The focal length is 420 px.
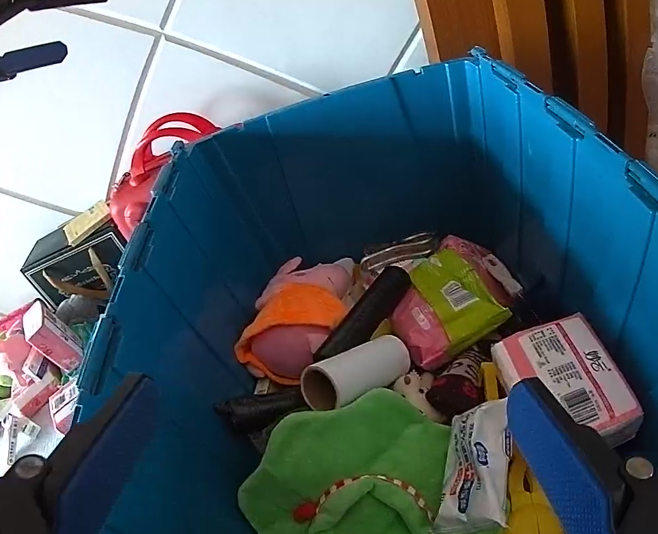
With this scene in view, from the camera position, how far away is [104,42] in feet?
1.97

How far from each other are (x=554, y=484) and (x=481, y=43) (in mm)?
717

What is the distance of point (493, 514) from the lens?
0.23 m

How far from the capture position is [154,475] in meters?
0.24

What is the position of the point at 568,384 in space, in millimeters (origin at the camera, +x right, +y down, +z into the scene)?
(175, 87, 263)

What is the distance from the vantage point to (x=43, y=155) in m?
0.70

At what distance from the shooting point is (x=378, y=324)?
433mm

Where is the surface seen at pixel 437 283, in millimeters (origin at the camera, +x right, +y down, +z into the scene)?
(113, 17, 430)

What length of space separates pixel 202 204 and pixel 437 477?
383 millimetres

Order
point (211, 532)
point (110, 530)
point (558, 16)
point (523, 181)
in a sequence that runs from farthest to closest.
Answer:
point (558, 16) > point (523, 181) > point (211, 532) > point (110, 530)

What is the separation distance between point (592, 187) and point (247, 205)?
42.8 cm

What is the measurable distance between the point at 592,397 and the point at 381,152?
39.3 centimetres

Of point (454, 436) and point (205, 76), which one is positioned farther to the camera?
point (205, 76)

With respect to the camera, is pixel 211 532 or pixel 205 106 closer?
pixel 211 532

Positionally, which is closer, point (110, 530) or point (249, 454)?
point (110, 530)

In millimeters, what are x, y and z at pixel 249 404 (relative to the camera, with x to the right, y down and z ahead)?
(-70, 123, 356)

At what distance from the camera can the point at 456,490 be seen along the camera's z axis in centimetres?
26.1

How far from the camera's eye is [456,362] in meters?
0.36

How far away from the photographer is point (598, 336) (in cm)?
30.6

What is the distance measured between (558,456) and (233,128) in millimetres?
505

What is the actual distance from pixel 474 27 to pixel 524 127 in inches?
13.60

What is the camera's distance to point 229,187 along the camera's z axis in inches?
21.35

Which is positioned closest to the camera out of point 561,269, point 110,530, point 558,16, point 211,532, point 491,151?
point 110,530
